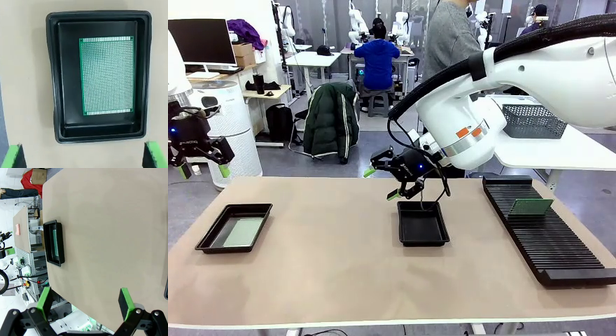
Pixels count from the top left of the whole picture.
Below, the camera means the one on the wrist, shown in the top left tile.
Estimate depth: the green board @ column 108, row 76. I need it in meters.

0.330 m

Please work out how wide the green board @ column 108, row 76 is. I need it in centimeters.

8.0 cm

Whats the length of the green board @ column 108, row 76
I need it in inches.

4.6 in

